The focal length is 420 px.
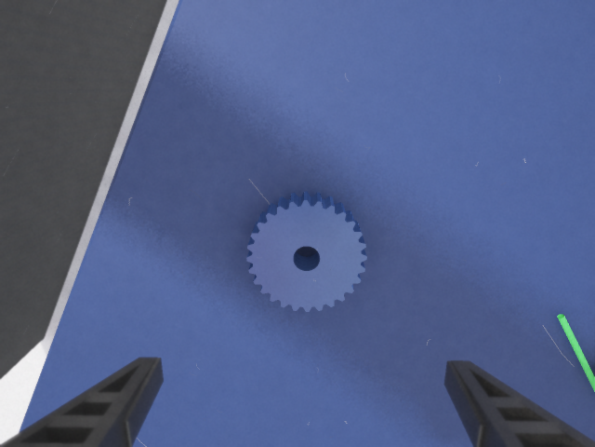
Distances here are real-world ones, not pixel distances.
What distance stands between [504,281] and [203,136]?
6.03 inches

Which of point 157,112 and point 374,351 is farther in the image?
point 374,351

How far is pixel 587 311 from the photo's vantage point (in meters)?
0.199

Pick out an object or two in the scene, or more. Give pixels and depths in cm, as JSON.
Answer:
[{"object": "gear", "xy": [313, 270], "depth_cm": 17.9}]

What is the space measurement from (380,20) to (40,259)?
78.7cm

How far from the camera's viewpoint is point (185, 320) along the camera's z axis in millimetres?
206

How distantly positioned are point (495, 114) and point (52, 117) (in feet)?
1.937

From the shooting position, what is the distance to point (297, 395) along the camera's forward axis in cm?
21.8

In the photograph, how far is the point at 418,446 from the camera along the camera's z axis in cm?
22.7

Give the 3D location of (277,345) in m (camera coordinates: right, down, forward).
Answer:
(-0.010, 0.061, 0.209)

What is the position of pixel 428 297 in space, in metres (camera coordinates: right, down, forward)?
(0.063, 0.035, 0.199)

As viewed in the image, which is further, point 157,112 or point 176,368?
point 176,368

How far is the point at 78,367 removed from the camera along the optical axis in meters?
0.216

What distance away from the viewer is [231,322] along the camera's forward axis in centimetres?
20.6

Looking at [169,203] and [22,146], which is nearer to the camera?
[169,203]

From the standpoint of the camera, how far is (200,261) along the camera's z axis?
0.643ft

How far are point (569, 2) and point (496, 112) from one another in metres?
0.046

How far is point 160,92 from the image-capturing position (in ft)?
0.567
